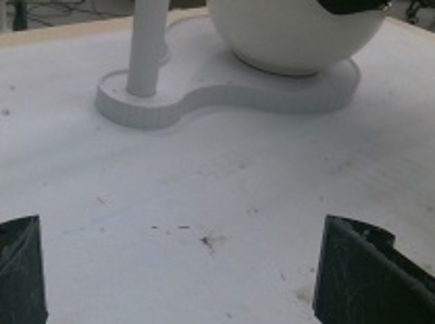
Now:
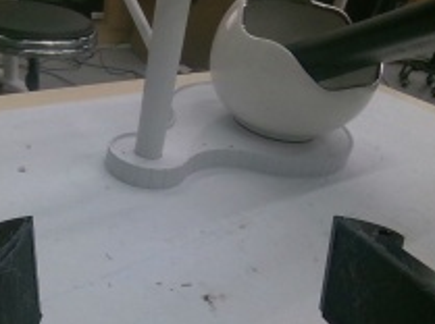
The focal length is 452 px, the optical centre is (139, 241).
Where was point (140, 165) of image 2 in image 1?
[132, 103]
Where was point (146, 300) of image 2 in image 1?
[141, 244]
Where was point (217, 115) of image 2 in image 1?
[215, 50]
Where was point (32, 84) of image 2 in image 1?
[19, 28]
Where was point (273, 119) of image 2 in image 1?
[275, 51]
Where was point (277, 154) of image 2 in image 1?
[280, 90]
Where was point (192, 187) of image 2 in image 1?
[189, 127]
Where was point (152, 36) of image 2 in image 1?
out of view
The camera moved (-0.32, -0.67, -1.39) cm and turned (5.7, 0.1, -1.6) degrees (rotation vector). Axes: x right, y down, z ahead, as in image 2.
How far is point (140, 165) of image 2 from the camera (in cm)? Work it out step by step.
In image 1: (132, 103)
Lens distortion: small
Corrected for the turn = (132, 103) rotated by (-5.7, -0.1, 1.6) degrees = (135, 151)
Shift in y = 151 - 165 = -14 px
Pixels from centre = 151 - 241 = -90 px
Depth = (focal length * move down - pixels from centre * move ahead) / shift = (452 * (-0.67) - (-90) * (-1.39)) / (-14) = (-302.84 - 125.1) / (-14) = -427.94 / (-14) = 30.6 cm
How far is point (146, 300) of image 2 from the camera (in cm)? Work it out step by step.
In image 1: (141, 244)
Lens distortion: small
Corrected for the turn = (141, 244) rotated by (-5.7, -0.1, 1.6) degrees = (140, 289)
Shift in y = 289 - 300 = -11 px
Pixels from centre = 289 - 241 = 48 px
Depth = (focal length * move down - pixels from centre * move ahead) / shift = (452 * (-0.67) - 48 * (-1.39)) / (-11) = (-302.84 - (-66.72)) / (-11) = -236.12 / (-11) = 21.5 cm
